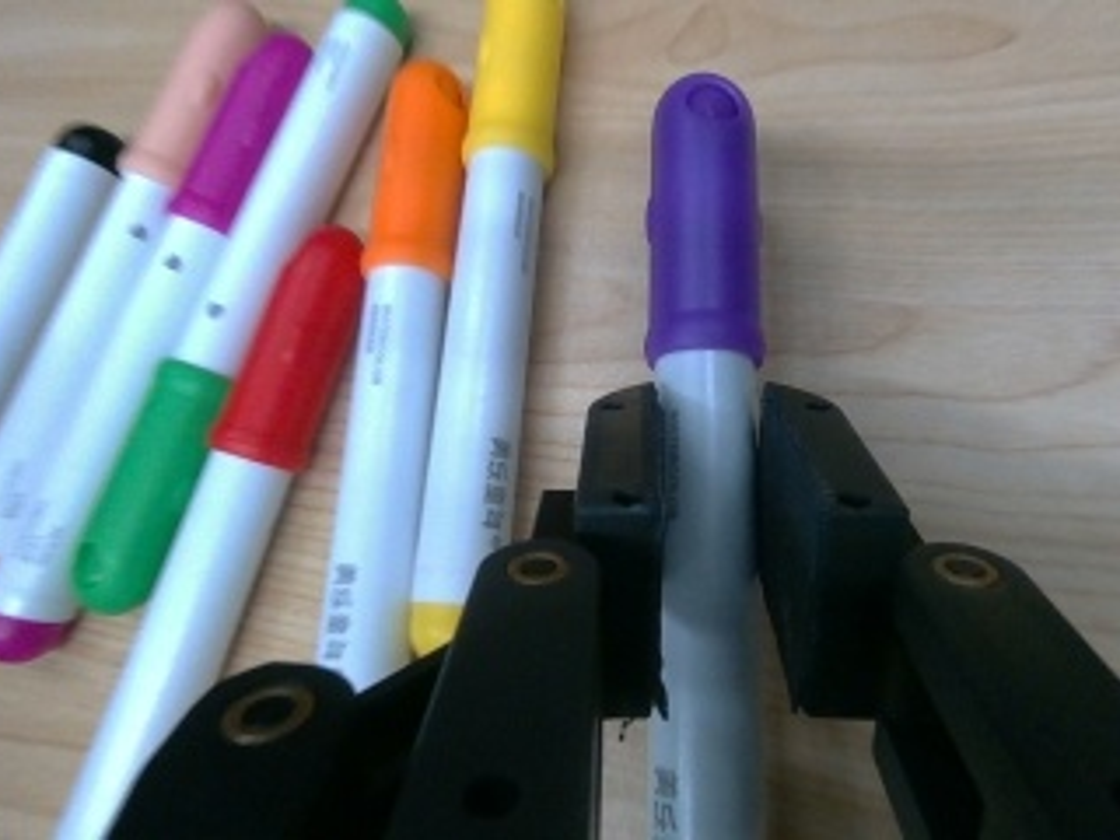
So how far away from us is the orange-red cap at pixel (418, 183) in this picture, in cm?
14cm
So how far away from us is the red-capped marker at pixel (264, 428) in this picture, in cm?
13cm
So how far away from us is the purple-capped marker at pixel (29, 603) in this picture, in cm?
14cm
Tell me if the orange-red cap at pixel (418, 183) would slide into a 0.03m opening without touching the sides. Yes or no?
yes
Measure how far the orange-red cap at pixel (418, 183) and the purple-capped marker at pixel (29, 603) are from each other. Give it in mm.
104mm
